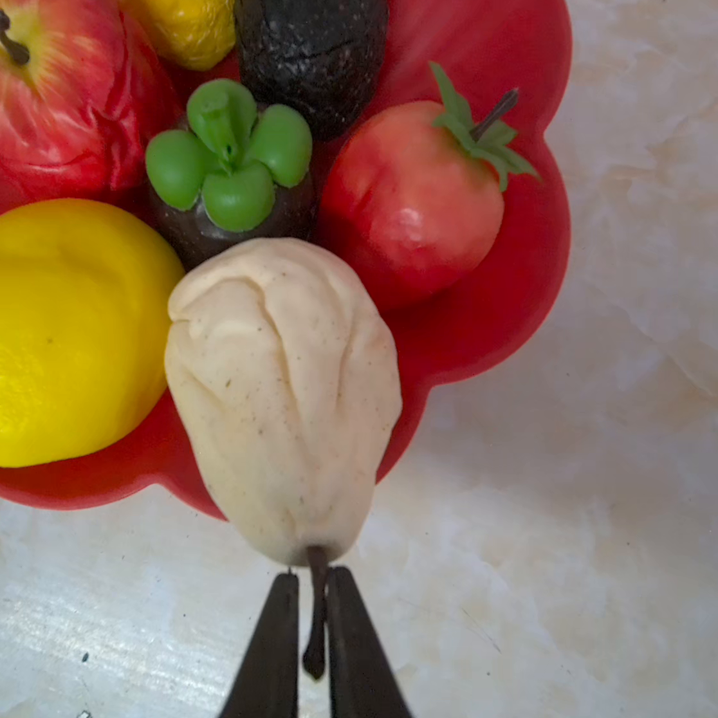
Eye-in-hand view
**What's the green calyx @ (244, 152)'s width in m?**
0.041 metres

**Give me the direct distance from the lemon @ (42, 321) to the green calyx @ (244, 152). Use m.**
0.071 metres

